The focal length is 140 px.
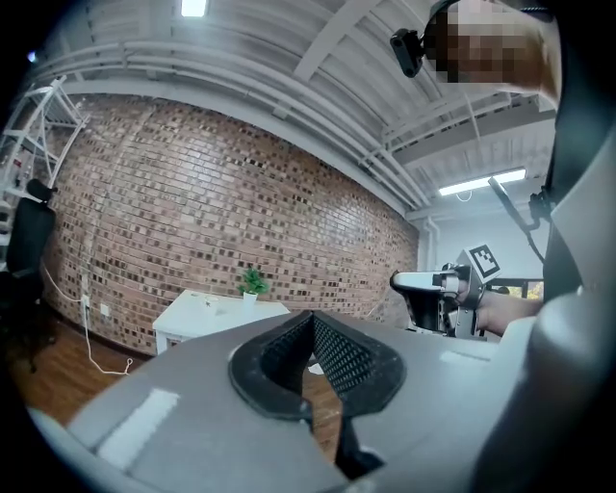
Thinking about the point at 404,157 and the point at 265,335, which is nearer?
the point at 265,335

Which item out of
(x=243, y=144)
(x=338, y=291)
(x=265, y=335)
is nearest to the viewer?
(x=265, y=335)

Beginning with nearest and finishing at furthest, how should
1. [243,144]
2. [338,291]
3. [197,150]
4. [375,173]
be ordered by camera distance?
[197,150], [243,144], [338,291], [375,173]

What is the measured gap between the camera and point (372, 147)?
1.456m

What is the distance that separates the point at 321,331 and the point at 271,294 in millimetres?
1241

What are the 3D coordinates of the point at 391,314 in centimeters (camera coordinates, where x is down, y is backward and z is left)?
(124.1, -219.8, -142.4)

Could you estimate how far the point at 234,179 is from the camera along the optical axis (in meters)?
1.091

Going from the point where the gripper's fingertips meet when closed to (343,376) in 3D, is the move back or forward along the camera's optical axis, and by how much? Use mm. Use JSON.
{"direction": "back", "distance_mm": 45}

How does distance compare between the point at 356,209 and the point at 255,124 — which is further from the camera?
the point at 356,209

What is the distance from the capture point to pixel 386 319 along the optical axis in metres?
2.118

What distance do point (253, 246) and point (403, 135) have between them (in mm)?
2224

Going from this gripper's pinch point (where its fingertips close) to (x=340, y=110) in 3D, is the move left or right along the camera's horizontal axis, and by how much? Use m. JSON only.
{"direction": "right", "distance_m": 0.274}

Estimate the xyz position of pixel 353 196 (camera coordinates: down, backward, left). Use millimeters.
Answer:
(-612, -1803, -574)

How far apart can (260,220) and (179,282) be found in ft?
2.674

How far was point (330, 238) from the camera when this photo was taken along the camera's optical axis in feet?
5.171

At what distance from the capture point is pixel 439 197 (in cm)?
214.8

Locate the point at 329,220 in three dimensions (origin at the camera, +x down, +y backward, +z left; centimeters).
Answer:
(-25.1, -157.9, -21.9)

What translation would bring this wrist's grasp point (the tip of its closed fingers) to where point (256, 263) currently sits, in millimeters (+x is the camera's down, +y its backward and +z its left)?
(113, -1061, 456)

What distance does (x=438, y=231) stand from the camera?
2344 millimetres

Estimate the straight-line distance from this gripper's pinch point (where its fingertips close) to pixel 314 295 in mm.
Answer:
1411

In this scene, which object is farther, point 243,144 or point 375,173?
point 375,173

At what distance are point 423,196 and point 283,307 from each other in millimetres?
2635

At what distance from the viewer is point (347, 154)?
1782mm

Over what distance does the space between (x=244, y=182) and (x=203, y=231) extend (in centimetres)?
53.4

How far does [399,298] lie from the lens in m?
2.354

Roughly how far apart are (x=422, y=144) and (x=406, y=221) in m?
1.536

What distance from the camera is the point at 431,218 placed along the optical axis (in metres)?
2.235
